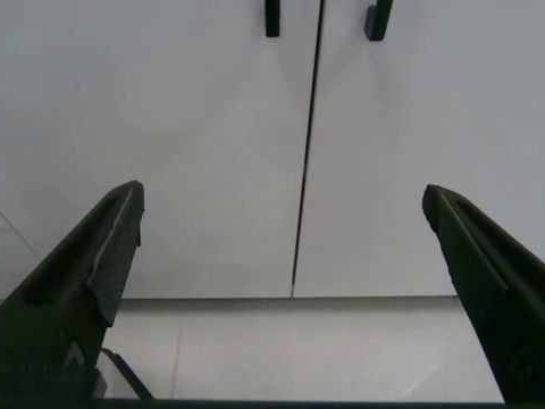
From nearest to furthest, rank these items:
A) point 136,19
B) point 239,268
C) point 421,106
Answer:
1. point 136,19
2. point 421,106
3. point 239,268

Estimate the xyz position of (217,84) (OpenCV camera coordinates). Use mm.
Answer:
(-49, -105, 325)

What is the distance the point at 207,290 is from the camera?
591mm

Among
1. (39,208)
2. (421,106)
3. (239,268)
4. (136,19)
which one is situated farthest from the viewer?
(239,268)

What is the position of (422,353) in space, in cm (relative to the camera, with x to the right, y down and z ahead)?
(23.7, 23.6, 59.6)

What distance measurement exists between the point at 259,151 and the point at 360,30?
14.7 centimetres

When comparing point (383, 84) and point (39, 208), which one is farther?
point (39, 208)

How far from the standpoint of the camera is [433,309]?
24.98 inches

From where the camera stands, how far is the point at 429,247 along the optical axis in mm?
502

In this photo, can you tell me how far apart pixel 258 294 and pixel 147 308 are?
0.681ft

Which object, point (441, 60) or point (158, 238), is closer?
point (441, 60)

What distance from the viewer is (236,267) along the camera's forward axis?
0.543 m

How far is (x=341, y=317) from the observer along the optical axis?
0.631 m

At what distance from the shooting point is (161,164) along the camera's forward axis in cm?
39.3

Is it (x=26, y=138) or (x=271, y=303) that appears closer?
(x=26, y=138)

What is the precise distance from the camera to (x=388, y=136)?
37.1 centimetres

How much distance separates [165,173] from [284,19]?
204mm

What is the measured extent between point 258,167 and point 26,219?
0.307m

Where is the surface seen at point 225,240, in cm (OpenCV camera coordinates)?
(-6.3, 4.8, 49.4)

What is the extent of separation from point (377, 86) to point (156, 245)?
1.125 ft

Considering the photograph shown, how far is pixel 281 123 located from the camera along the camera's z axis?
357 mm

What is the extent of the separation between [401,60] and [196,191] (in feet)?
0.812

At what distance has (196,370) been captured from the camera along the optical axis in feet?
1.931
